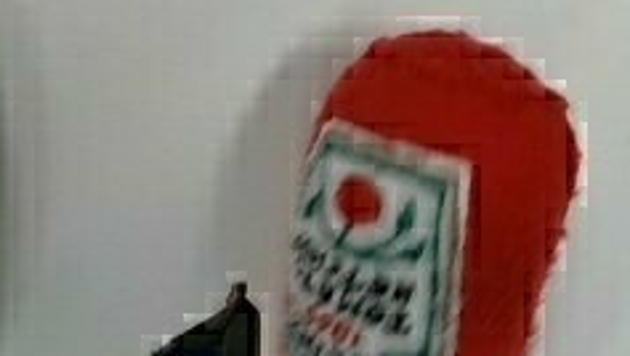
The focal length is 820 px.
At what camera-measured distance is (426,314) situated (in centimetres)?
16.5

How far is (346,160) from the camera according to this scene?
167mm

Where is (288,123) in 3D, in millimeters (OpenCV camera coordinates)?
(-6, -13, 192)

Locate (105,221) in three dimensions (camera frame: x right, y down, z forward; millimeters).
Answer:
(-50, 10, 194)

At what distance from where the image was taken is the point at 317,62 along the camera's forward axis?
7.50 inches

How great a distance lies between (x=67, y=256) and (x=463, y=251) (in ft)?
0.311

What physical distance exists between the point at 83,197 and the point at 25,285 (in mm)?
26

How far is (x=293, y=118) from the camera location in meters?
0.191

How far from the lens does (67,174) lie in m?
0.193

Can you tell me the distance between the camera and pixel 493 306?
6.48 inches

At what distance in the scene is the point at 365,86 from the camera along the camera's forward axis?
168mm

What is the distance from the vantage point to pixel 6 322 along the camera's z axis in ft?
0.651

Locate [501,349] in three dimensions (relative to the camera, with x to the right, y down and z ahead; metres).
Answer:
(0.037, 0.035, 0.167)

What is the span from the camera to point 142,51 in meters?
0.190

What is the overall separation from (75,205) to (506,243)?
10.0 centimetres

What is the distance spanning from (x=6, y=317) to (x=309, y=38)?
10.0 centimetres

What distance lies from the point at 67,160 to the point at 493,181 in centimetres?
9.9
